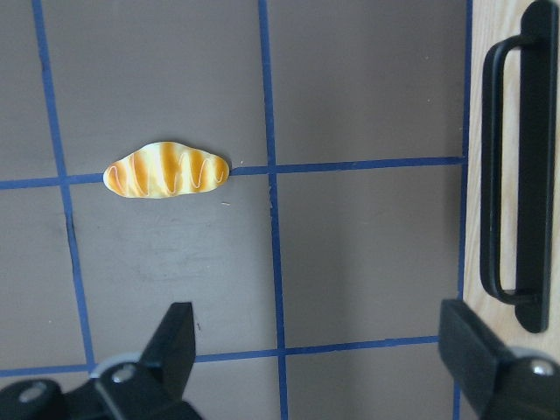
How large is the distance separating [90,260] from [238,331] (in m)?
0.20

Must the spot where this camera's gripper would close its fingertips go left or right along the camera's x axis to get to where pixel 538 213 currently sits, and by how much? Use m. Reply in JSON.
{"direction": "right", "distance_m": 0.151}

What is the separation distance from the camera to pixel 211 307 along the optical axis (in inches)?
20.28

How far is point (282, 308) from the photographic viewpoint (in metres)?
0.52

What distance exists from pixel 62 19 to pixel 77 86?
0.229 ft

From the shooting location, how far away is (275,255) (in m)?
0.51

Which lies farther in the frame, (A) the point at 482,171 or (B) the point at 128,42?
(B) the point at 128,42

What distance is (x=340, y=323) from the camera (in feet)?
1.75

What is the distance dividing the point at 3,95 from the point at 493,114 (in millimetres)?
486

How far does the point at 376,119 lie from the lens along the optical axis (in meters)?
0.49

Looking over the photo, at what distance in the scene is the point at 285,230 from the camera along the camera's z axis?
1.655ft

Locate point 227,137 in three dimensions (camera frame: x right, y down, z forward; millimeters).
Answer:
(-69, -83, 478)

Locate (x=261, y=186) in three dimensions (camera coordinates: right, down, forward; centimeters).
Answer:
(-3.1, -2.6, 49.2)

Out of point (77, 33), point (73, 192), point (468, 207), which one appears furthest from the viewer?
point (468, 207)

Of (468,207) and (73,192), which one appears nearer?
(73,192)

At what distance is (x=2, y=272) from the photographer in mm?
484

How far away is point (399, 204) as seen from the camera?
51.0cm

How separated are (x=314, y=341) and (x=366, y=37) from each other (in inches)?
15.01

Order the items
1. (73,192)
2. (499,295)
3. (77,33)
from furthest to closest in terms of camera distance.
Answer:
(73,192) → (77,33) → (499,295)

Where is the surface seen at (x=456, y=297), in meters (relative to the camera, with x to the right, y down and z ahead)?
(0.223, 0.118, 0.541)

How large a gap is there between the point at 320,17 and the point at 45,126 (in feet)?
1.09

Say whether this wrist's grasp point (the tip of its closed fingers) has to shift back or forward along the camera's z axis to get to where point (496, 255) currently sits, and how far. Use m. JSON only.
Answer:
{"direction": "forward", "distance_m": 0.123}

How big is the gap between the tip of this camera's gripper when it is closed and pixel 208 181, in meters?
0.32

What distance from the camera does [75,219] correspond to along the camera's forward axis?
0.48 meters

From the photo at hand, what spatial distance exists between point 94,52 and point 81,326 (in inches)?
12.80

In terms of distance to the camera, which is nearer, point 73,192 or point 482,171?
point 482,171

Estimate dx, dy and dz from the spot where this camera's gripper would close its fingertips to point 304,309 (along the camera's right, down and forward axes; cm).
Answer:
(1.0, 9.1, 36.7)
